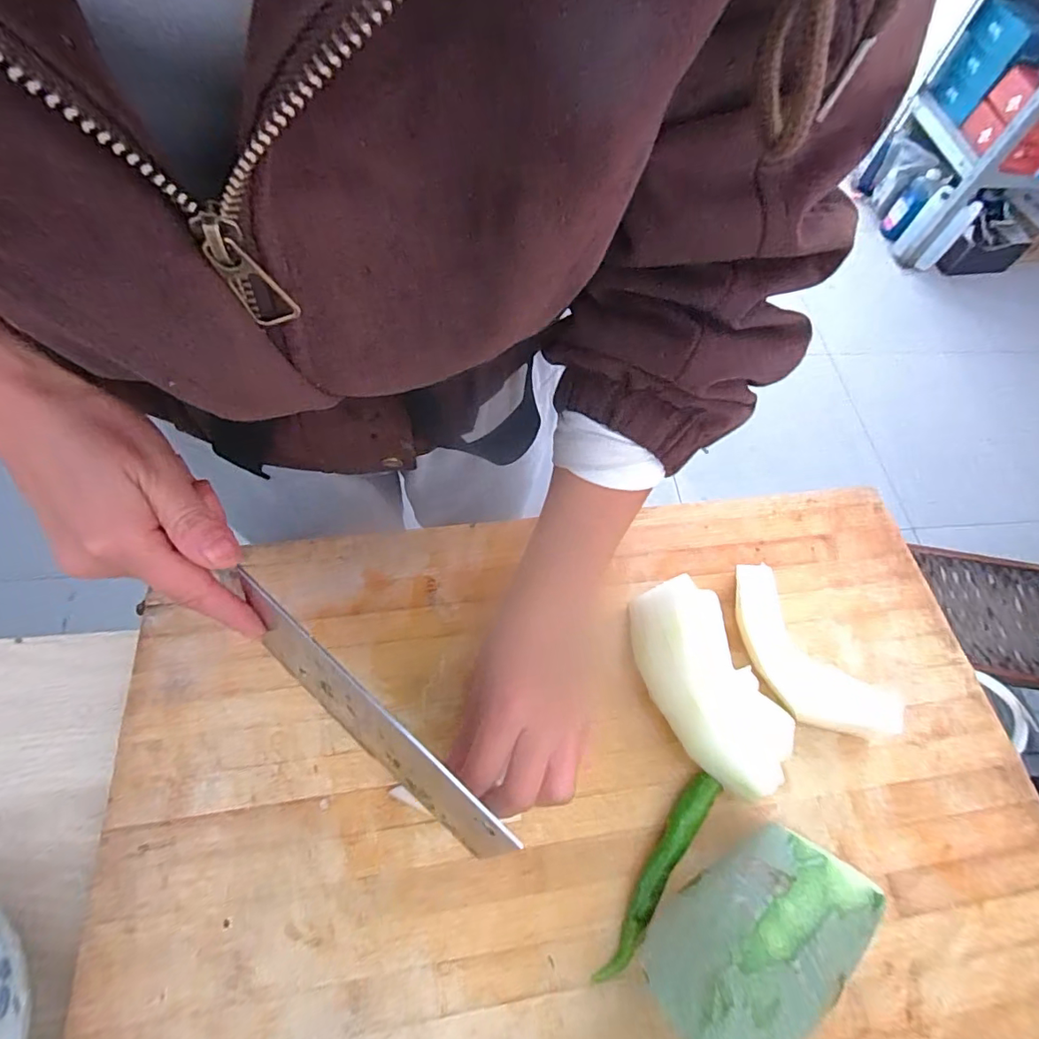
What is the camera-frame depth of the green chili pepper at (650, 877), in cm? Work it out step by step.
Edge pixels: (709, 774), (598, 982)
True size across the line of sight ≈ 13.2 cm
Size in pixels = sqrt((709 - 598)^2 + (982 - 774)^2) = 236 px
Focal length ≈ 520 px
Depth = focal length * true size / size in pixels = 520 * 13.2 / 236 = 29.1 cm
